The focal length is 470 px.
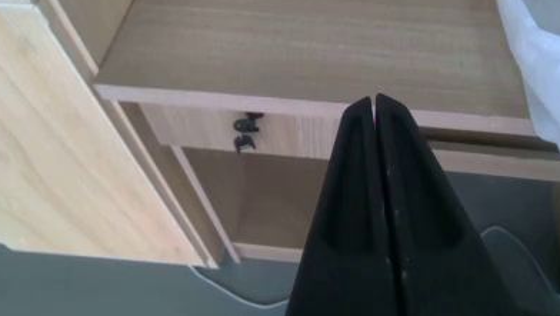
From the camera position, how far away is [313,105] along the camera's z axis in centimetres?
35.9

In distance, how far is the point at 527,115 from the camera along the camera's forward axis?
13.08 inches

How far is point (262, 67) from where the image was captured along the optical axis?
14.77 inches

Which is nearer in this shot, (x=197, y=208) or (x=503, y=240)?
(x=197, y=208)

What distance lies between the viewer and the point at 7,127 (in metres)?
0.452

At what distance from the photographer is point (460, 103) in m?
0.342

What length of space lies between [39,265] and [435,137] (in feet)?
2.366

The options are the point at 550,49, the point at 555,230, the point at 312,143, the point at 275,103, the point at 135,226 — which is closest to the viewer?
the point at 550,49

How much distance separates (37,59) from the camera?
36.2 centimetres

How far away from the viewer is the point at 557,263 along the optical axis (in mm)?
739

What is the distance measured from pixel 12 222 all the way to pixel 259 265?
0.362 meters

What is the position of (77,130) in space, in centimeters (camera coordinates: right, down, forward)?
(-18.2, -2.5, 44.3)

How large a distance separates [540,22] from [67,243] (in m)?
0.665

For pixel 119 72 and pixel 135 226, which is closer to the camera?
pixel 119 72

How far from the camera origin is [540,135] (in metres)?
0.322

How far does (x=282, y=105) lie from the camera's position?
0.365m

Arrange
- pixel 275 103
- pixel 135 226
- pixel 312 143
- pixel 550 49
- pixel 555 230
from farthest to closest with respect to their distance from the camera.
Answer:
pixel 555 230
pixel 135 226
pixel 312 143
pixel 275 103
pixel 550 49

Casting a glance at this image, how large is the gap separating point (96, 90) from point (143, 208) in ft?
0.735

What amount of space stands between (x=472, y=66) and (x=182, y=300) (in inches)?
23.94

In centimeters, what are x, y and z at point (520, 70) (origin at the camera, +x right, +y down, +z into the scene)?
(17.7, -6.4, 32.6)

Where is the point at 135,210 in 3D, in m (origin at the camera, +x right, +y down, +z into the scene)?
(-0.172, 0.062, 0.586)

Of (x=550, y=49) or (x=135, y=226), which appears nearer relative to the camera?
(x=550, y=49)

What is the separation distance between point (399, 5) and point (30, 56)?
29.7cm
